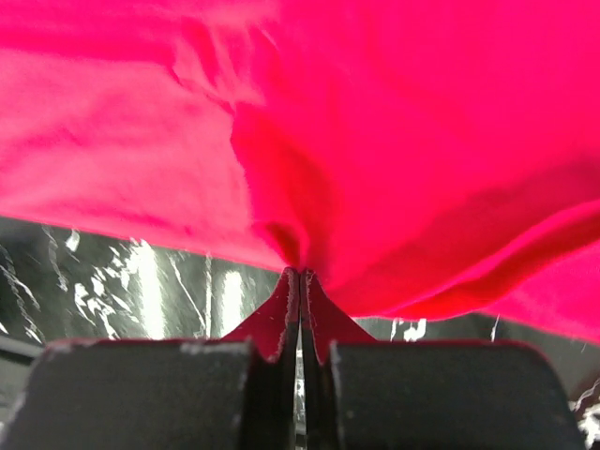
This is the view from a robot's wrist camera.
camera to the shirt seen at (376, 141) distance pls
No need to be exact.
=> Looks like 7in.
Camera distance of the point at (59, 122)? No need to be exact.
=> Looks like 8in.
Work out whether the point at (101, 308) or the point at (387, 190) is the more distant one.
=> Probably the point at (101, 308).
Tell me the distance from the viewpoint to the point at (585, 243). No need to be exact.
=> Roughly 7in.
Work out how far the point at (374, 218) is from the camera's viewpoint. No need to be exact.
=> 7in, roughly.
